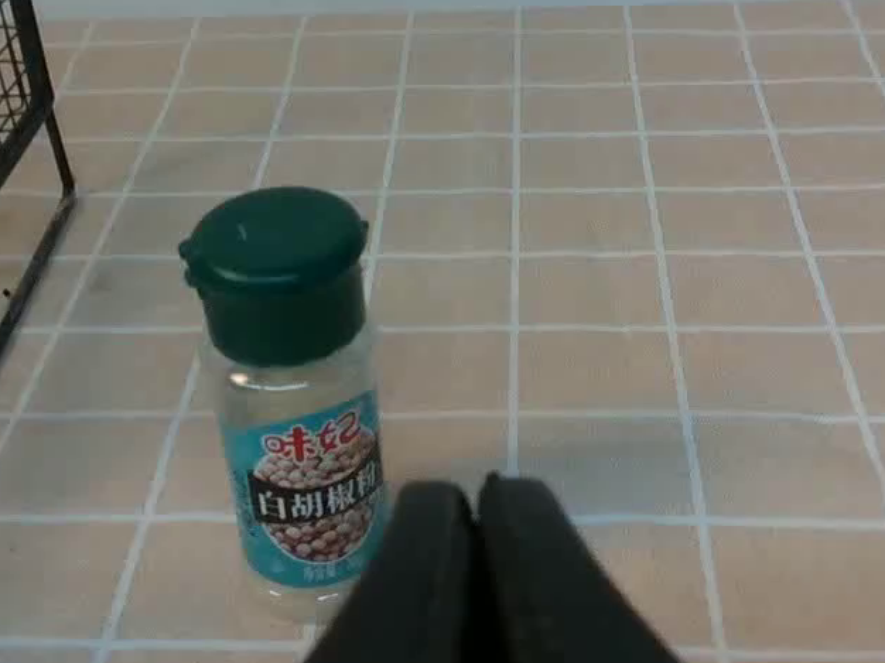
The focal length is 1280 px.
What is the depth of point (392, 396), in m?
0.386
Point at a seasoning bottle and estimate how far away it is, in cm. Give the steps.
Location: (291, 390)
Edge pixels: (218, 401), (375, 388)
Size in pixels = sqrt((375 - 218)^2 + (401 - 388)^2) = 158 px
Actual size ≈ 3.6 cm
Distance = focal length * actual size / size in pixels = 1280 * 3.6 / 158 = 29.2 cm
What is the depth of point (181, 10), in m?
0.600
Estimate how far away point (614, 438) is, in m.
0.369
